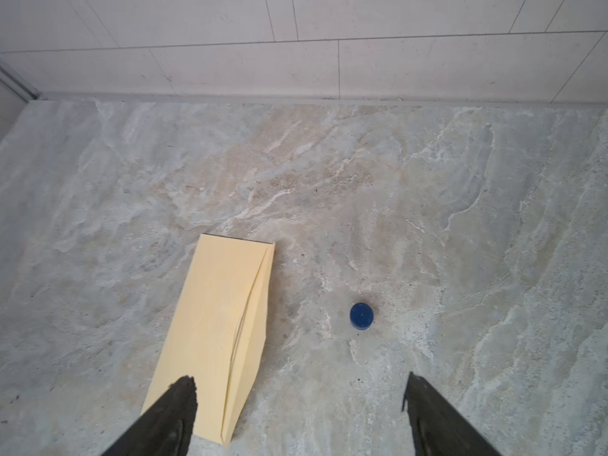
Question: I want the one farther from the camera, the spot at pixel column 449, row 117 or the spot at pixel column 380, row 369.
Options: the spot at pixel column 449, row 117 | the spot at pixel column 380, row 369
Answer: the spot at pixel column 449, row 117

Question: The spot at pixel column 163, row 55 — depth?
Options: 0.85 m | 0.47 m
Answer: 0.47 m

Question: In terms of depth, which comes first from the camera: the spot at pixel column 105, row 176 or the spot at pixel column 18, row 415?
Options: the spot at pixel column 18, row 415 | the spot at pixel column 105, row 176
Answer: the spot at pixel column 18, row 415

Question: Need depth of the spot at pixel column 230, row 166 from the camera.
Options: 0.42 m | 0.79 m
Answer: 0.42 m

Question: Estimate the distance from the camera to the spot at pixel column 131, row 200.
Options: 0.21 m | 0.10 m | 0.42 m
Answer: 0.42 m

